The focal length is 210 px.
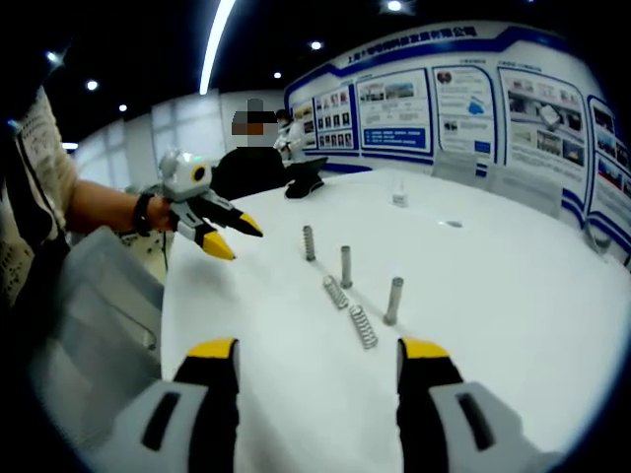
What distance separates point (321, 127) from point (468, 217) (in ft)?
11.62

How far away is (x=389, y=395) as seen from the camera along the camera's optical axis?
13.2 cm

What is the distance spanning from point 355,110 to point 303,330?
3125mm

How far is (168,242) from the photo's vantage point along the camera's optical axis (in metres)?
2.37

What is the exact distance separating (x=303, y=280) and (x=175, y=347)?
197 mm

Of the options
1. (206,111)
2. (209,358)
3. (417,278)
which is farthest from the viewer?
(206,111)

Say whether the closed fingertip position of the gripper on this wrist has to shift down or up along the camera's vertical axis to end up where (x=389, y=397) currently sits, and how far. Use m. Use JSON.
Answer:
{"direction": "down", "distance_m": 0.067}

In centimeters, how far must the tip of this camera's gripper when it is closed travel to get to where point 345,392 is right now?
6.9

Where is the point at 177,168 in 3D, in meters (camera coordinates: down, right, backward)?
(-0.106, -0.199, -0.230)

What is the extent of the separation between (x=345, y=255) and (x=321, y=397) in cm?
16.0

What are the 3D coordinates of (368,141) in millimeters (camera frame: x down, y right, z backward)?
(-1441, 692, -2606)

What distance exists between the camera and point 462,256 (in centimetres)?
30.0

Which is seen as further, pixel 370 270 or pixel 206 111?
pixel 206 111

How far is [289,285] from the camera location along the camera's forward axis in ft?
0.93

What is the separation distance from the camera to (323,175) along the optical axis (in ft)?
12.75

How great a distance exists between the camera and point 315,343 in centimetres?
19.3

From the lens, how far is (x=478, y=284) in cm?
23.4

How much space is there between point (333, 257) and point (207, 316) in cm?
21.4

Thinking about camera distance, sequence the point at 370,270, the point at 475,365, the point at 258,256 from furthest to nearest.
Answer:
1. the point at 258,256
2. the point at 370,270
3. the point at 475,365

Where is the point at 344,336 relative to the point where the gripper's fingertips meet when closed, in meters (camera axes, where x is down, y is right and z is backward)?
(0.035, 0.022, -0.073)

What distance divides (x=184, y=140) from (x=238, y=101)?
145.2cm

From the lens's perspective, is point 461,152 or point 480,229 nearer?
point 480,229

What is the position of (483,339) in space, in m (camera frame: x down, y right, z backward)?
(0.105, 0.181, -0.155)

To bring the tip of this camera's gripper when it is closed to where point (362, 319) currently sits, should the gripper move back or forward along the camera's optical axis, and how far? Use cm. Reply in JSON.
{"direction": "forward", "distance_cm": 8.0}

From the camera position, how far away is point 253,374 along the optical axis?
160mm

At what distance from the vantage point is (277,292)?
27.1 centimetres

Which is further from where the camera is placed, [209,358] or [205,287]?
[205,287]
